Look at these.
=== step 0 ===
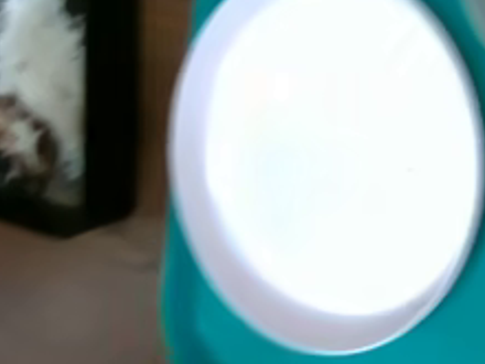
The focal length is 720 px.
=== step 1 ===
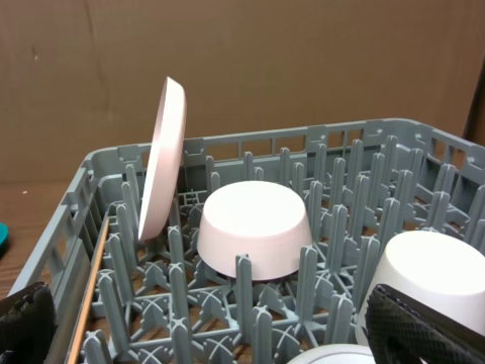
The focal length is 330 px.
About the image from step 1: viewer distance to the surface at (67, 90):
528 millimetres.
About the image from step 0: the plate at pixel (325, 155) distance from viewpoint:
358 millimetres.
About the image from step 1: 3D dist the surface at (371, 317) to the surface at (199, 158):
392 millimetres.
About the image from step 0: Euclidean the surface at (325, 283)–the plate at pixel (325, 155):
65 millimetres.
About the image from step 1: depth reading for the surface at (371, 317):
97 millimetres.
